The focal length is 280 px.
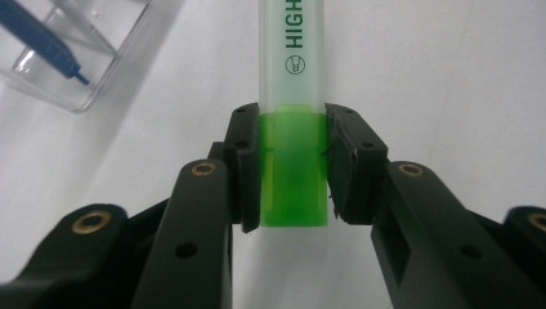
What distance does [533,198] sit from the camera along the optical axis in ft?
0.495

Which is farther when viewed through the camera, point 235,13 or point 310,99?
point 235,13

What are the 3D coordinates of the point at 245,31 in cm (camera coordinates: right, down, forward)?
(-1.8, -7.9, 17.8)

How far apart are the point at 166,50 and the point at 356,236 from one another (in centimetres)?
15.7

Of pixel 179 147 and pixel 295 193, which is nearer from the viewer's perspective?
pixel 295 193

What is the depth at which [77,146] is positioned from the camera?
161mm

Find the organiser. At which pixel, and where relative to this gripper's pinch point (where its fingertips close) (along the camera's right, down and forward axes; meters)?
(61, 58), offset (-0.115, -0.045, 0.036)

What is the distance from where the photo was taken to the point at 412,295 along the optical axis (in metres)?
0.062

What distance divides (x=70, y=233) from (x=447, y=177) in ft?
0.555

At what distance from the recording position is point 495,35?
175 millimetres

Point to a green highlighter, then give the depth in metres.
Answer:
(292, 116), 0.091 metres

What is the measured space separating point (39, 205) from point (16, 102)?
0.220ft

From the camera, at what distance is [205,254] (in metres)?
0.053

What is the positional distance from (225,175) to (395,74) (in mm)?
140

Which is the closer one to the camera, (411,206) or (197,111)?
(411,206)

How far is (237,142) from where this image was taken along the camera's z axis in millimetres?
82

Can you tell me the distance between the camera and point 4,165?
0.520 ft

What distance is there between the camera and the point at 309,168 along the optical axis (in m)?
0.091

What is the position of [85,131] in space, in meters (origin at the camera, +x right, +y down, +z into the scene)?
(-0.110, -0.013, 0.163)
